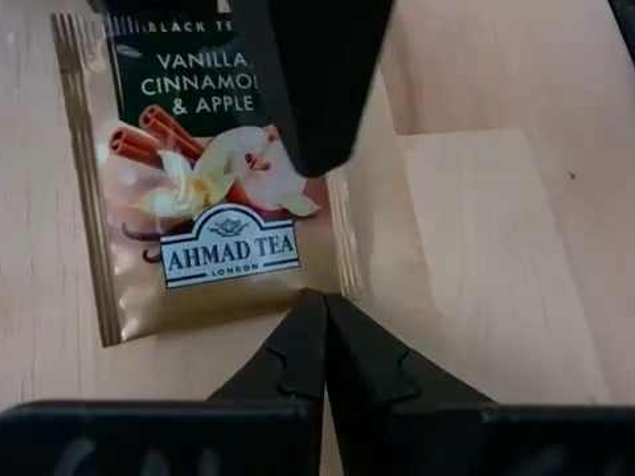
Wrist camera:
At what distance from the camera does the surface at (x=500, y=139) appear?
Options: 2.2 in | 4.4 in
4.4 in
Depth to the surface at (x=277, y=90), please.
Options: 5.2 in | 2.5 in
2.5 in
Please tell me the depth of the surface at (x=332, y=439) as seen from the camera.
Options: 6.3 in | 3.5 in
3.5 in
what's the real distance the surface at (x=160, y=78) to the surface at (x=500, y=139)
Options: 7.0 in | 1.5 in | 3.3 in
3.3 in
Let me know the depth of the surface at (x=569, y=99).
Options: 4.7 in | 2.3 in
4.7 in
